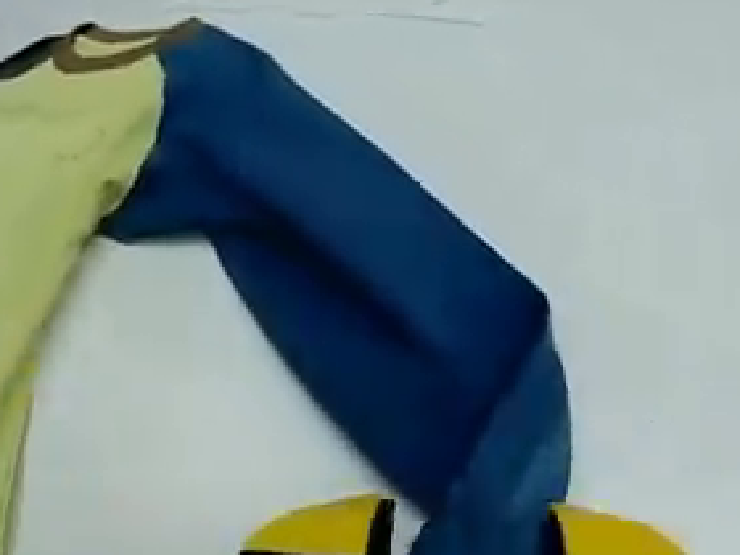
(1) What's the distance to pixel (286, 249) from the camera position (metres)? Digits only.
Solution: 0.220
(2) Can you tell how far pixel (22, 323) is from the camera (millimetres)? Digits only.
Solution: 211
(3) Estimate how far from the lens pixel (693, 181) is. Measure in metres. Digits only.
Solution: 0.230
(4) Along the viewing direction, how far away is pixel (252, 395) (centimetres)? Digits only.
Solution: 18.6
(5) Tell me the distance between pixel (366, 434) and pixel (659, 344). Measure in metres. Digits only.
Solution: 0.108
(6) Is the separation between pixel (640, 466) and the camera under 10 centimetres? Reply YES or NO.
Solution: NO
